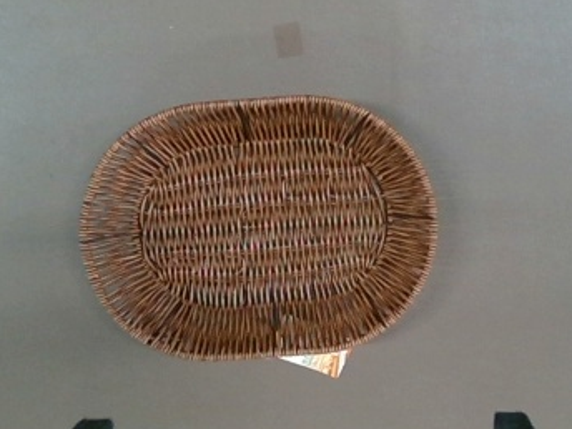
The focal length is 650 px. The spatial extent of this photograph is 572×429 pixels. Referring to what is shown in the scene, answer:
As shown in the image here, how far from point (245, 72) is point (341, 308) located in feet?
0.736

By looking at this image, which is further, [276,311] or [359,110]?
[276,311]

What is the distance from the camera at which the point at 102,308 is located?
607 mm

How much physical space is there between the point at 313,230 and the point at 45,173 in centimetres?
24.2

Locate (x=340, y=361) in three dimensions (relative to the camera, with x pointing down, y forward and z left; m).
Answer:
(0.135, 0.596, -0.051)

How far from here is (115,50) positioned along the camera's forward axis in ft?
1.861

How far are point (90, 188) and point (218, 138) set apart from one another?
11.3 cm

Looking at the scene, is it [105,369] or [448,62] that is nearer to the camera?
[448,62]

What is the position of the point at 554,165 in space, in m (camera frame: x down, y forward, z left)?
(-0.044, 0.559, -0.242)

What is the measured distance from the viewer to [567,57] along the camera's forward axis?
0.541 meters

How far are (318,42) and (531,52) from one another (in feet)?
0.614

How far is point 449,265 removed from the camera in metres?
0.580

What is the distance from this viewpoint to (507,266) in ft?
1.891

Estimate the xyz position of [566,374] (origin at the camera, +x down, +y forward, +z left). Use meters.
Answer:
(0.151, 0.589, -0.263)

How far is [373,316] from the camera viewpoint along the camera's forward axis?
1.835 feet

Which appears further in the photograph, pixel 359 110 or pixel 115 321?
pixel 115 321

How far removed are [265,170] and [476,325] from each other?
0.241 m

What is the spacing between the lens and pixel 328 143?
0.559 meters

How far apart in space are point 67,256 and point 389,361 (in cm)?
30.8

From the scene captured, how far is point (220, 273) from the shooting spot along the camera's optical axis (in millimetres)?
585

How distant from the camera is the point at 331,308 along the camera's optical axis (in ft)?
1.892
